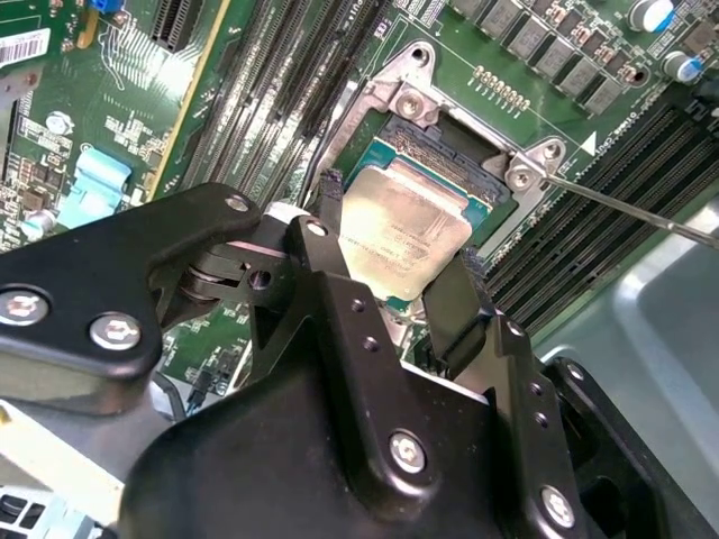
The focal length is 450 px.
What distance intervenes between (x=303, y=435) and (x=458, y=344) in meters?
0.08

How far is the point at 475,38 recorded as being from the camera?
13.3 centimetres

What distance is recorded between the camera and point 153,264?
0.08 meters

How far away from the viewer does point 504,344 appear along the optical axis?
0.11 meters

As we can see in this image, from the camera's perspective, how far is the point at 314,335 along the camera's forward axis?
0.276 ft

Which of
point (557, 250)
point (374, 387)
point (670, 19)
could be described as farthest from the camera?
point (557, 250)

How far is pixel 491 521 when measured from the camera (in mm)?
67

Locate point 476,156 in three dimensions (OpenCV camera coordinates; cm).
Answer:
(4.1, -3.8, 15.4)

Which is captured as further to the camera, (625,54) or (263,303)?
(625,54)

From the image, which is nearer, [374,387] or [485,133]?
[374,387]

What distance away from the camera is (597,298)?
0.616 ft

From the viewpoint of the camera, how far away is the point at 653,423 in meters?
0.15

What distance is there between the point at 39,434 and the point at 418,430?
51 millimetres

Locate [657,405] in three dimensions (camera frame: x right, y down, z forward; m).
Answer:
(0.101, 0.047, 0.148)

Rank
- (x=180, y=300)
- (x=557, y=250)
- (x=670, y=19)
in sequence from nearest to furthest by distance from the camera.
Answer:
1. (x=180, y=300)
2. (x=670, y=19)
3. (x=557, y=250)

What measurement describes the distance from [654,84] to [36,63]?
0.588ft

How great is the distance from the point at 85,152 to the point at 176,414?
0.395ft

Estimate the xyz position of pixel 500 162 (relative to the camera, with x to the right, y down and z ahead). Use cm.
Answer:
(4.9, -3.6, 15.4)

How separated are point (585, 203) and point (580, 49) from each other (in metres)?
0.06

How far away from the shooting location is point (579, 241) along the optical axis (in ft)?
0.56

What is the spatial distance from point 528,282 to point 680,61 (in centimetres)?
8.9

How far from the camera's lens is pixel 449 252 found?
0.15 m

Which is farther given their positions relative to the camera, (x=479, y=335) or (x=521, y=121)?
(x=521, y=121)
